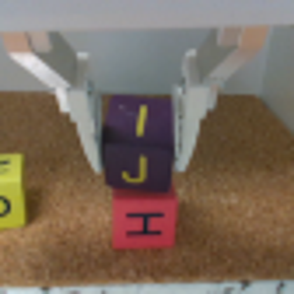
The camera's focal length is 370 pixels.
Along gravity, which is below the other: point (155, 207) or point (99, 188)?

Point (99, 188)

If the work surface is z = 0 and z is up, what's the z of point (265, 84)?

Around 1.6 cm

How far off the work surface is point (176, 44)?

Around 5.5 cm

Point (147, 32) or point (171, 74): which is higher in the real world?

Point (147, 32)

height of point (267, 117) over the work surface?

Around 0.0 cm

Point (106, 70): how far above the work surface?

Around 2.0 cm

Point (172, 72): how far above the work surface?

Around 1.9 cm

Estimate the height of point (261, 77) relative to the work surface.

Around 2.1 cm

